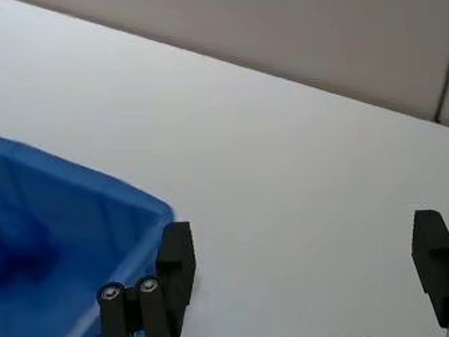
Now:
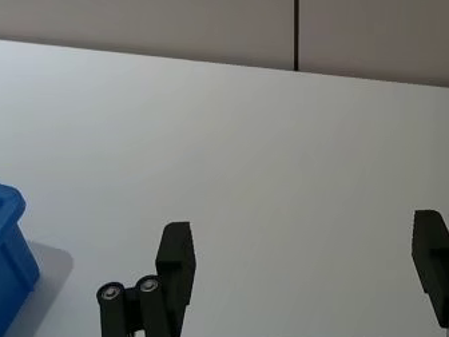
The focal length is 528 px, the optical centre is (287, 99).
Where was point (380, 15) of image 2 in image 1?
out of view
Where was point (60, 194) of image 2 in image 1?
[193, 208]
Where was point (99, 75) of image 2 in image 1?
[237, 91]
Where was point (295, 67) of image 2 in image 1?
[436, 118]
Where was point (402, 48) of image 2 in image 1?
out of view
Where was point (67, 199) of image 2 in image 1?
[199, 215]
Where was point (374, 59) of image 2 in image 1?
out of view
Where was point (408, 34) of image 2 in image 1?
out of view
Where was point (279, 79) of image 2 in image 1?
[419, 128]
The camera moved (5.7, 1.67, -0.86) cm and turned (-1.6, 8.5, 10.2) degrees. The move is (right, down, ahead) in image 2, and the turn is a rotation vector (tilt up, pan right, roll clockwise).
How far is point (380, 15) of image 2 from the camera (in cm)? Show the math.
In image 1: out of view, so can't triangulate
Estimated depth ≈ 46.5 cm
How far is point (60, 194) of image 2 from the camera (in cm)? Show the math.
In image 1: (193, 208)
Lens distortion: small
Without the rotation = (193, 208) rotated by (1.6, -8.5, -10.2) degrees = (131, 219)
Parallax in x = 131 − 60 = 71 px
Pixels from centre = 131 − 287 = -156 px
Depth = (focal length × move right − pixels from centre × move ahead) / parallax = (528 × 5.7 − (-156) × (-0.86)) / 71 = (3009.6 − 134.16) / 71 = 2875.44 / 71 = 40.5 cm
